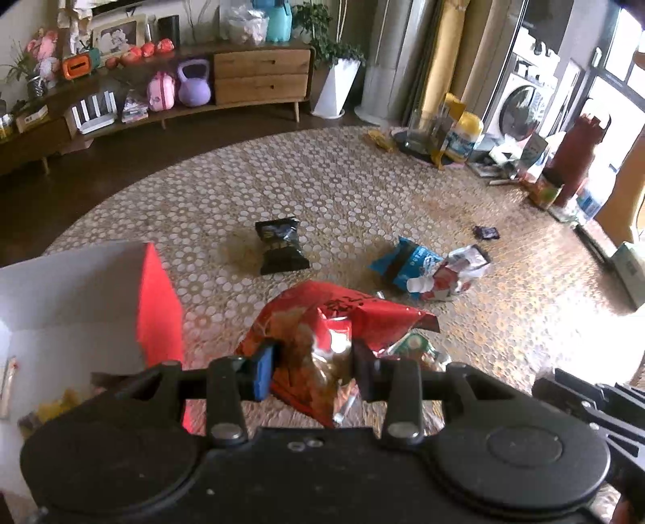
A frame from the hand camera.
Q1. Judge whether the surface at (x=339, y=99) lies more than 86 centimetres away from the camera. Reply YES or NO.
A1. YES.

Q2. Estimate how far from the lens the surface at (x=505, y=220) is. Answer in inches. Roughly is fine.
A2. Looks like 19 inches.

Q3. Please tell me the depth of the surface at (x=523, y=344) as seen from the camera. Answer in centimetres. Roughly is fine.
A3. Depth: 32 centimetres.

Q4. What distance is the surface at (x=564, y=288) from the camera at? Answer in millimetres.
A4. Its depth is about 396 millimetres.

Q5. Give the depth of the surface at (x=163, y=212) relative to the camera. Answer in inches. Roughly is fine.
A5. Somewhere near 15 inches.

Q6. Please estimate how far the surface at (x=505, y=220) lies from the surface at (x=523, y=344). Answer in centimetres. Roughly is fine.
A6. I'd say 26 centimetres.

